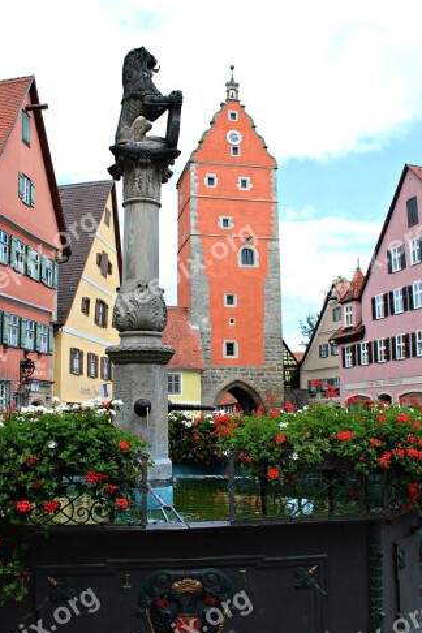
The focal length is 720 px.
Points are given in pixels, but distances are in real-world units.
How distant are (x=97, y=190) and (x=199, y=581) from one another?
2668 cm

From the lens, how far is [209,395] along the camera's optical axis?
4175cm

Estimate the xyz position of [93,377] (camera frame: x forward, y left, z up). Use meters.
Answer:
(27.67, 4.52, -2.32)

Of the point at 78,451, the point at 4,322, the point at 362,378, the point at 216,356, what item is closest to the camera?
the point at 78,451

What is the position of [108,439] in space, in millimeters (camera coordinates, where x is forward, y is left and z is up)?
(4215, 596, -718)

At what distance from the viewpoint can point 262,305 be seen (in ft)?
142

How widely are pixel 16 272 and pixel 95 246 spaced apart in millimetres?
6711

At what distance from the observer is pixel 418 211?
3161cm

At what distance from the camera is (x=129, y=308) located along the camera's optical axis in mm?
6987

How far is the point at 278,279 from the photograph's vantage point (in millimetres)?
43658

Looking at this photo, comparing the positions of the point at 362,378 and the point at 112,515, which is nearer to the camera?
the point at 112,515

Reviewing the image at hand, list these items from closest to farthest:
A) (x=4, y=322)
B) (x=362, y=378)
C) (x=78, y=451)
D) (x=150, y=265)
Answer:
(x=78, y=451) < (x=150, y=265) < (x=4, y=322) < (x=362, y=378)

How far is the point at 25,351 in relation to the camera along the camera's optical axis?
21.8 m

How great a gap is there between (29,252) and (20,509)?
63.8 feet

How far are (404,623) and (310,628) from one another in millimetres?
890

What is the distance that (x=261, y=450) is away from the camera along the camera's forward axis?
4.58m

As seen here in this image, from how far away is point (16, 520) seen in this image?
13.3ft

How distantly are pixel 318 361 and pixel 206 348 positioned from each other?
8.71m

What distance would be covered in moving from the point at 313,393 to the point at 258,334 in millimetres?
5474

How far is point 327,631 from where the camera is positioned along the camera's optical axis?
4.72 m

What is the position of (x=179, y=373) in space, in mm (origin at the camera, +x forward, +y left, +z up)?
(40593, 1794, -3183)

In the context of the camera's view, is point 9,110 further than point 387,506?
Yes

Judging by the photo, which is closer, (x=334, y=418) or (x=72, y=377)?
(x=334, y=418)
